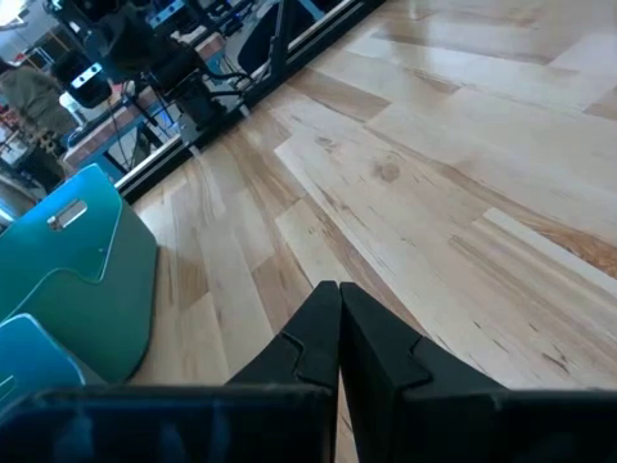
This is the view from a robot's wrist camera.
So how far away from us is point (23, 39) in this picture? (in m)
Around 4.06 m.
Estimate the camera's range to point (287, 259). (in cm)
Around 37 cm.
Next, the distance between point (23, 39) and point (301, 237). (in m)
Around 5.00 m.
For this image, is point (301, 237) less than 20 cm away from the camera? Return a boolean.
False
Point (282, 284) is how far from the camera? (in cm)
Around 35 cm.
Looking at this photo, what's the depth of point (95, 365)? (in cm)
Around 35 cm.
